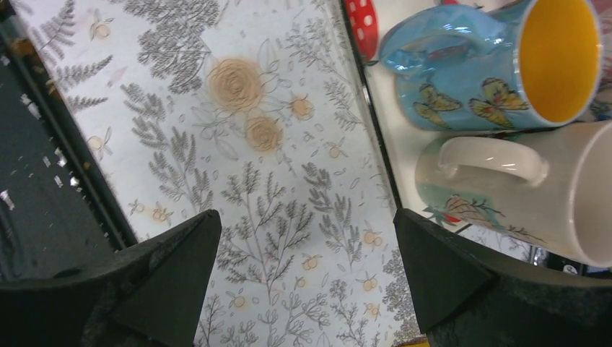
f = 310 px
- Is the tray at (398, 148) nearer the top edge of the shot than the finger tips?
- Yes.
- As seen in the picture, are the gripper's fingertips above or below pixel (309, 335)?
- Above.
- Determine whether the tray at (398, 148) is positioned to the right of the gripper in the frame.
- yes
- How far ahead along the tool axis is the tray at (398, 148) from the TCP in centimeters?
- 12.6 cm forward.
